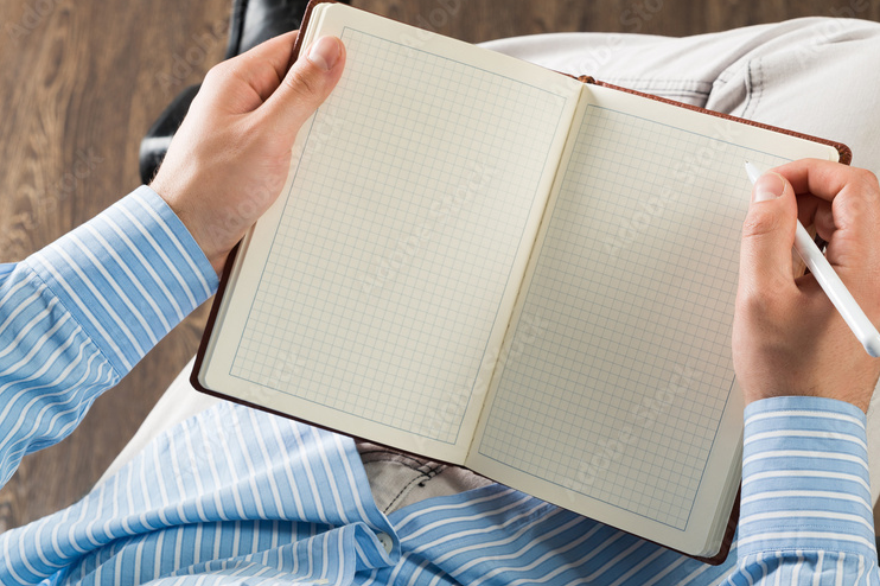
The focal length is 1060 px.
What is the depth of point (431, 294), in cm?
52.9
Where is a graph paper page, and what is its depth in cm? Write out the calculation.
Position in the image: (632, 322)
Edge pixels: (600, 517), (668, 104)
Size in the image = sqrt((668 - 600)^2 + (517 - 104)^2) = 419 px
True size ≈ 20.8 cm
Depth = focal length * true size / size in the image = 1060 * 20.8 / 419 = 52.6 cm
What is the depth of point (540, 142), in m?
0.534
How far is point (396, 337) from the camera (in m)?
0.528
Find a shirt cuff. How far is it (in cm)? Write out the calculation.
Position in the image: (128, 275)
Edge pixels: (59, 299), (202, 249)
Size in the image = sqrt((202 - 59)^2 + (299 - 249)^2) = 151 px
True size ≈ 7.4 cm
Depth = focal length * true size / size in the image = 1060 * 7.4 / 151 = 51.9 cm
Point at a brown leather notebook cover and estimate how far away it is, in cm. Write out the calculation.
Position in the image: (585, 78)
Edge pixels: (215, 297), (846, 164)
Size in the image = sqrt((846 - 215)^2 + (297 - 164)^2) = 645 px
True size ≈ 31.8 cm
Depth = focal length * true size / size in the image = 1060 * 31.8 / 645 = 52.3 cm
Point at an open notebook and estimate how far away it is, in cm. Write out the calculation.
Position in the image: (507, 279)
Edge pixels: (288, 184), (734, 379)
Size in the image = sqrt((734 - 288)^2 + (379 - 184)^2) = 487 px
True size ≈ 24.2 cm
Depth = focal length * true size / size in the image = 1060 * 24.2 / 487 = 52.7 cm
